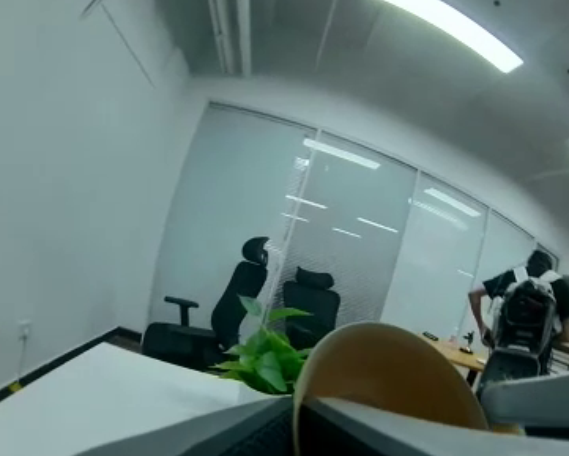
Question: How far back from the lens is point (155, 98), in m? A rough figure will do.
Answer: I'd estimate 1.70m.

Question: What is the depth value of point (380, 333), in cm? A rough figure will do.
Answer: About 13cm from the camera.

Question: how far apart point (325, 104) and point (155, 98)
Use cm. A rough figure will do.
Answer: approx 147cm

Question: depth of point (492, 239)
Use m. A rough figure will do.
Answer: Roughly 2.15m from the viewpoint.

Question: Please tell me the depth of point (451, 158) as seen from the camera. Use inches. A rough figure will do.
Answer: Estimated at 87in.

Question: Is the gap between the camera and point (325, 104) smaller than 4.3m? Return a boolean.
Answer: true

